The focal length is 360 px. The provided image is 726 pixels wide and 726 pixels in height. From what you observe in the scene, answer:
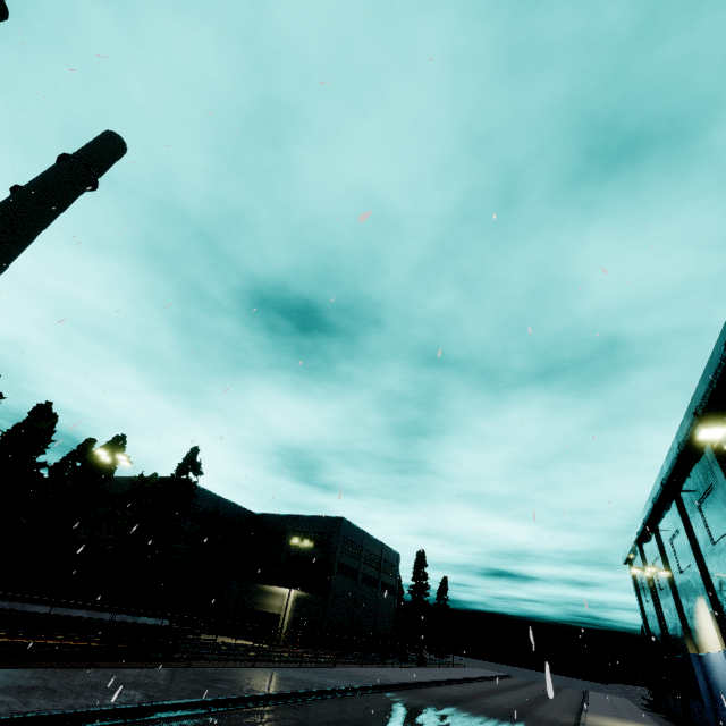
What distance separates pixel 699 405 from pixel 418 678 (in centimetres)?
3114

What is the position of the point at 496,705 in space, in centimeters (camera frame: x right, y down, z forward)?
(982, 2520, 2675)

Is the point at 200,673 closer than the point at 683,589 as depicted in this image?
Yes

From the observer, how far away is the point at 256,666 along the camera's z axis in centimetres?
2283

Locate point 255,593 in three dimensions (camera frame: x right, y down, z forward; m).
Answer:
(-12.50, 26.93, 42.34)

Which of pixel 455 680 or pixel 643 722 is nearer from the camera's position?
pixel 643 722

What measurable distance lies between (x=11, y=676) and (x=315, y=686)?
1365cm

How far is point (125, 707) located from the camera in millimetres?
10594

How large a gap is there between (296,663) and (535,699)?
83.3 feet

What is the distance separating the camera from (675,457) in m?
22.1

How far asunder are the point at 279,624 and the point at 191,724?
32.8 meters

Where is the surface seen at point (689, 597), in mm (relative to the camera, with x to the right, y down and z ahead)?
(25872, 18583, 28797)

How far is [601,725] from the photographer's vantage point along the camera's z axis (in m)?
23.9

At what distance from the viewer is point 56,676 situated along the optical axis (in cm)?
1248

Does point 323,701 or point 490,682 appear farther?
point 490,682

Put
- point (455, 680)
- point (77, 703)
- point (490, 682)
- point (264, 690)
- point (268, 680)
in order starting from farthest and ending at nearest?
point (490, 682) → point (455, 680) → point (268, 680) → point (264, 690) → point (77, 703)

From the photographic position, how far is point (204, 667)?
1936 cm

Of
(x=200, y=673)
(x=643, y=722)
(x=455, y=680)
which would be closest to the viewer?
(x=200, y=673)

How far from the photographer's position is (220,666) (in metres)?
20.6

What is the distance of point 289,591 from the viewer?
129ft

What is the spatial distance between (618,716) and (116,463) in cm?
5141

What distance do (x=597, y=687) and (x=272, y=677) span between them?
264ft

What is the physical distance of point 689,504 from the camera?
84.9ft
